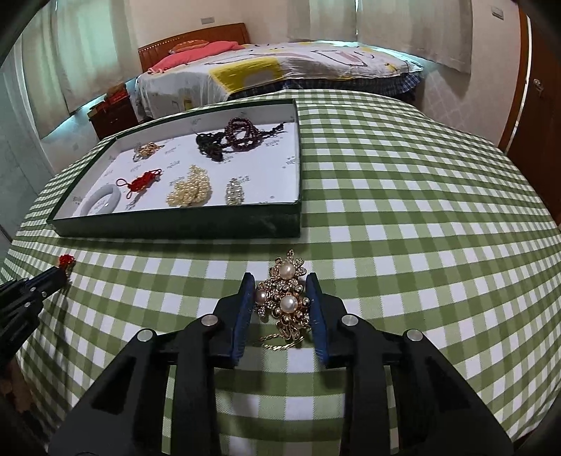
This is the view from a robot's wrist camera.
Estimate the distance from the camera to point (155, 196). Measure in centimeters. Digits only. Answer: 20.2
How far off is point (310, 379) from whoever took this picture? Measure in centimeters. Digits only. Answer: 9.3
Tell me the distance between point (310, 379) and point (332, 308). Measure in centimeters. Digits only. Answer: 4.7
How do point (338, 46) and point (332, 308) compare, which is closer to the camera? Answer: point (332, 308)
How far is point (269, 246) from where the picture was taken? Measure in centimeters. Digits only. Answer: 15.3
